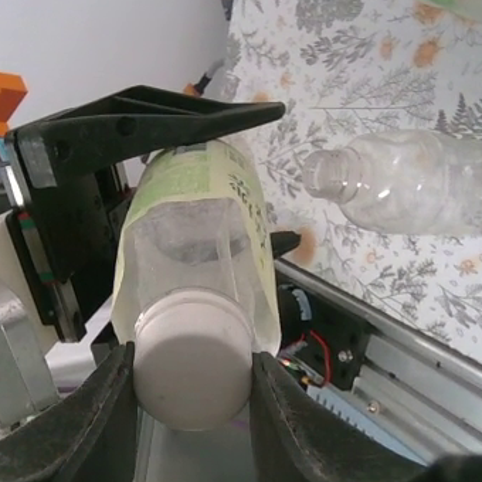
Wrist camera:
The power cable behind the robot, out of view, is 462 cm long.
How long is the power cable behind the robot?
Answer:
The power cable behind the robot is 462 cm long.
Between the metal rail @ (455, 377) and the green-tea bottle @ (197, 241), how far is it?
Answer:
about 32.5 cm
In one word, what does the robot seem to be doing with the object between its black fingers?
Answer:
Grasping
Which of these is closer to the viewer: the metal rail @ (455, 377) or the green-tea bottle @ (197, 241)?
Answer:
the green-tea bottle
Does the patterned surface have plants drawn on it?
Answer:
Yes, it does
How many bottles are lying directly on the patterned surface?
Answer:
One bottle
